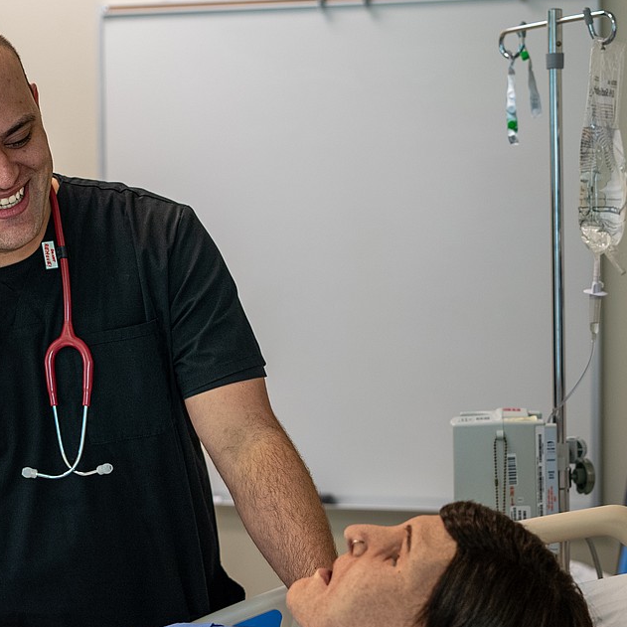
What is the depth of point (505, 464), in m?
2.107
